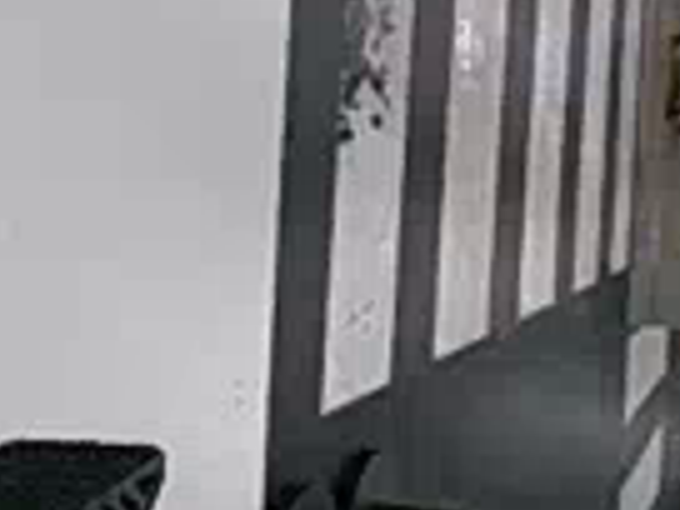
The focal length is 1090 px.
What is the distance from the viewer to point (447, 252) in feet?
10.63

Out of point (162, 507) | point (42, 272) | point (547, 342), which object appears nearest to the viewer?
point (42, 272)

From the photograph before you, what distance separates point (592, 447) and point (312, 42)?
3.91 meters

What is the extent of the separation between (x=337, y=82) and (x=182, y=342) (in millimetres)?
1938

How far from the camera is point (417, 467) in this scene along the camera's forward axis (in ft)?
10.41

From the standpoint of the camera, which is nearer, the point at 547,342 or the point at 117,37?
the point at 117,37

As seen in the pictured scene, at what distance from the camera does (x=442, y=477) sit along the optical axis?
340.9cm

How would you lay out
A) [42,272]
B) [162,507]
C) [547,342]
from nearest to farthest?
[42,272] → [162,507] → [547,342]

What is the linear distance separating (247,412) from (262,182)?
0.418 feet

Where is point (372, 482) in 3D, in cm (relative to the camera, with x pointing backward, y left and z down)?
(-286.4, -9.7, 57.2)

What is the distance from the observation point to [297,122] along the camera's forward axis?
2.29 metres

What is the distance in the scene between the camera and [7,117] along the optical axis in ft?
1.45

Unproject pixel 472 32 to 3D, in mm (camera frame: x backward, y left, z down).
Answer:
(-3282, -406, -681)

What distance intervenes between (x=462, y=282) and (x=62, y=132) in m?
2.98

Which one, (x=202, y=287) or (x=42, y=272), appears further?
(x=202, y=287)

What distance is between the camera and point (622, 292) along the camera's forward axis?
606.1 centimetres

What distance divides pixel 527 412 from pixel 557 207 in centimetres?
85.1

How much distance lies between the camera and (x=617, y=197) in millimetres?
5721

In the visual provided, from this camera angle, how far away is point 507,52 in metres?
3.64

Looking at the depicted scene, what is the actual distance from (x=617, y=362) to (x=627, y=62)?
1.72 meters

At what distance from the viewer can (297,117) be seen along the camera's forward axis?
7.505ft

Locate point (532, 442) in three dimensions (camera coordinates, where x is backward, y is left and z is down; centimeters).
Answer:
(-441.8, -78.5, 75.6)
